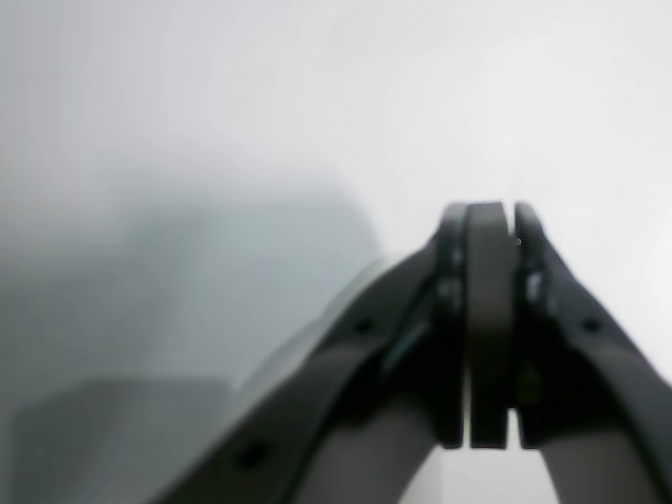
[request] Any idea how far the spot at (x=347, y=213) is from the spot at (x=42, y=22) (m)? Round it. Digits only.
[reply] 0.08
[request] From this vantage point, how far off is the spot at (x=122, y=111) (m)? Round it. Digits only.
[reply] 0.16
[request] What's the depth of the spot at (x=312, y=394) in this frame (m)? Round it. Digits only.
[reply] 0.08
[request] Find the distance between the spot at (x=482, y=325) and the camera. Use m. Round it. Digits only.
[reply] 0.09
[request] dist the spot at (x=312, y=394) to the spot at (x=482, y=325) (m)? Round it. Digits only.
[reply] 0.03
